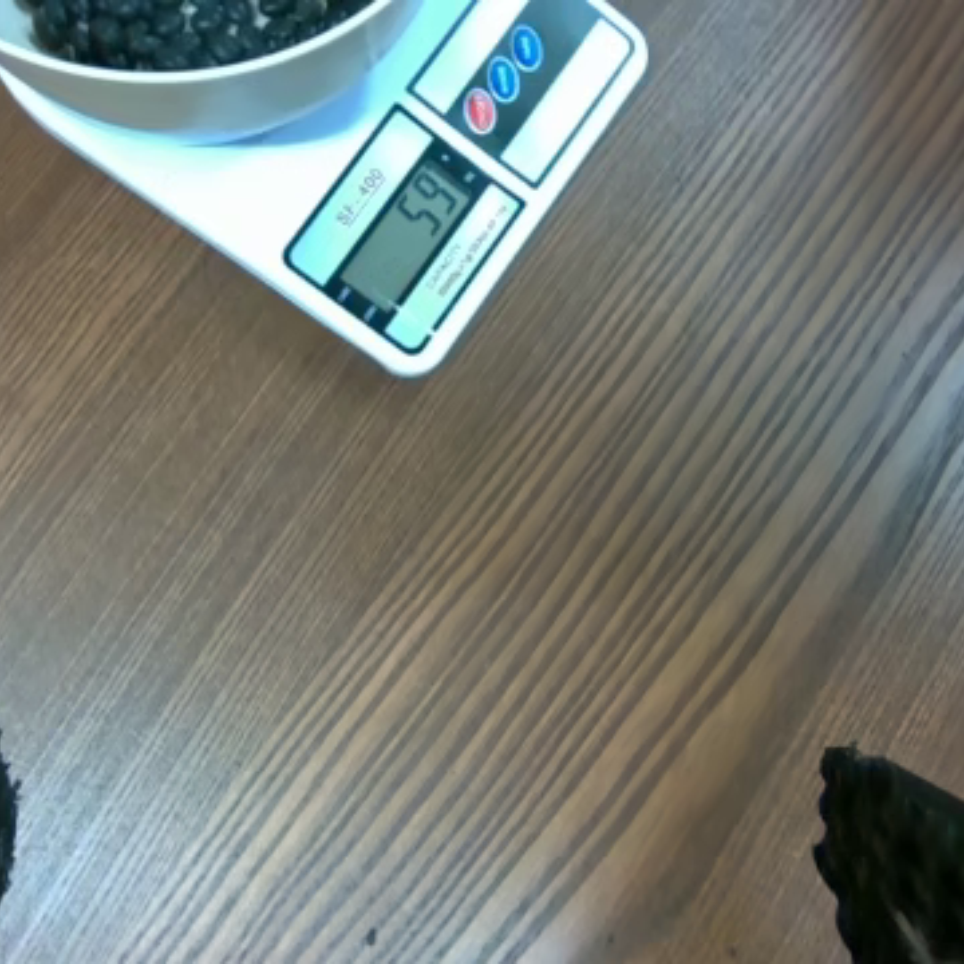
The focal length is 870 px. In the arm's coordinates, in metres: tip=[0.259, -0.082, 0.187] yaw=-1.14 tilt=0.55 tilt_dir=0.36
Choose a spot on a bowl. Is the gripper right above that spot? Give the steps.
Bowl: at (210, 105)
Going straight down, the gripper lands at: (409, 640)
Error right in the image ~ -0.052 m
Error up in the image ~ 0.140 m
Image right, in the arm's axes = (cos(yaw), sin(yaw)) = (cos(-1.14), sin(-1.14)) = (0.418, -0.909)
Image up, in the arm's axes = (-sin(yaw), cos(yaw)) = (0.909, 0.418)
Move = error right * image right + error up * image up = -0.052 * (0.418, -0.909) + 0.140 * (0.909, 0.418) = (0.106, 0.106) m
New position = tip + move = (0.259, -0.082) + (0.106, 0.106) = (0.365, 0.024) m
Distance to move = sqrt(0.106**2 + 0.106**2) = 0.150 m
Lined up (within 0.02 m)? 0.150 >= 0.02, so no
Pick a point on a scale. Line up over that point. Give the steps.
Scale: at (376, 204)
Going straight down, the gripper lands at: (409, 640)
Error right in the image ~ -0.014 m
Error up in the image ~ 0.143 m
Image right, in the arm's axes = (cos(yaw), sin(yaw)) = (cos(-1.14), sin(-1.14)) = (0.418, -0.909)
Image up, in the arm's axes = (-sin(yaw), cos(yaw)) = (0.909, 0.418)
Move = error right * image right + error up * image up = -0.014 * (0.418, -0.909) + 0.143 * (0.909, 0.418) = (0.124, 0.072) m
New position = tip + move = (0.259, -0.082) + (0.124, 0.072) = (0.383, -0.010) m
Distance to move = sqrt(0.124**2 + 0.072**2) = 0.143 m
Lined up before the move (within 0.02 m)? 0.143 >= 0.02, so no
